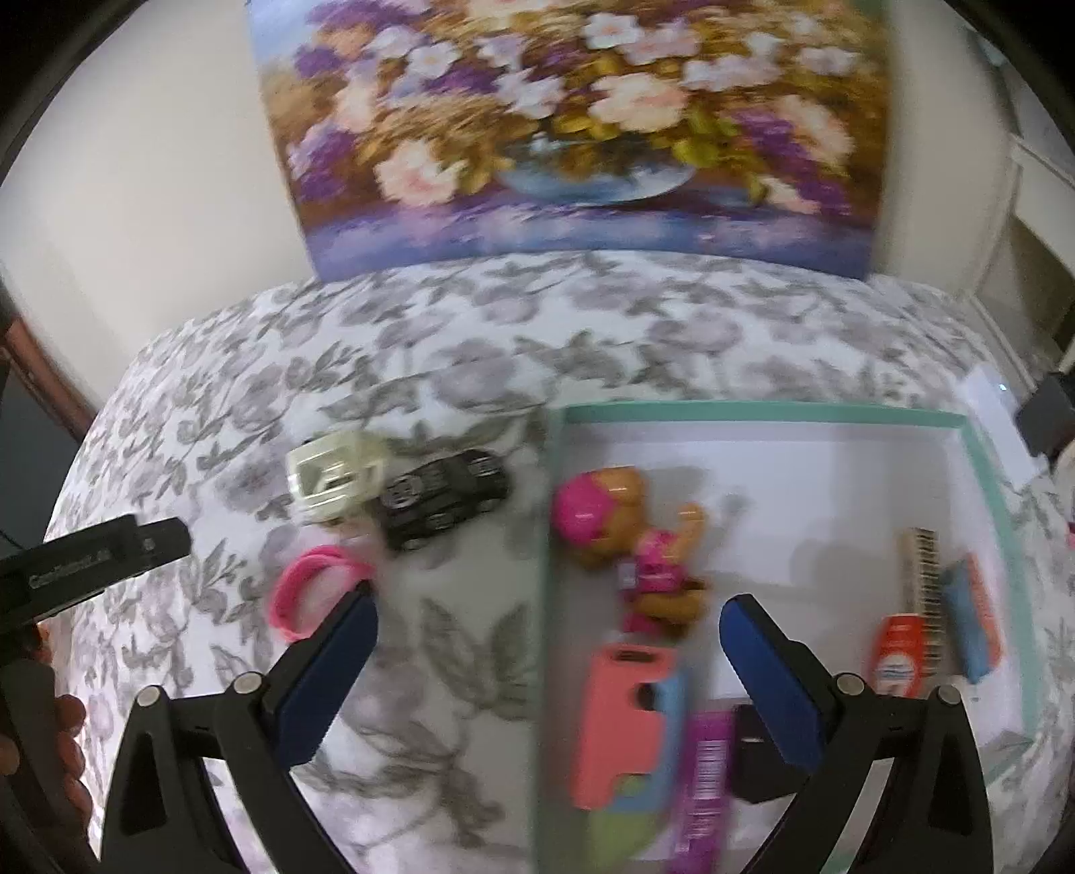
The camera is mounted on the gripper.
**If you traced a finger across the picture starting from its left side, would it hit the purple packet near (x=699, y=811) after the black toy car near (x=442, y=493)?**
yes

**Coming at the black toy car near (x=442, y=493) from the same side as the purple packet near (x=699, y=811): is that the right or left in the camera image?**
right

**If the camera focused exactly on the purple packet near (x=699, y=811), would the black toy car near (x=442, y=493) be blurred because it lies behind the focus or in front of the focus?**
behind the focus

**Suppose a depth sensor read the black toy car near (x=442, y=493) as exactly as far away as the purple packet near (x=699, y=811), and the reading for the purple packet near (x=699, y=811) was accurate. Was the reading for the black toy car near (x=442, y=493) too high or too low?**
too low

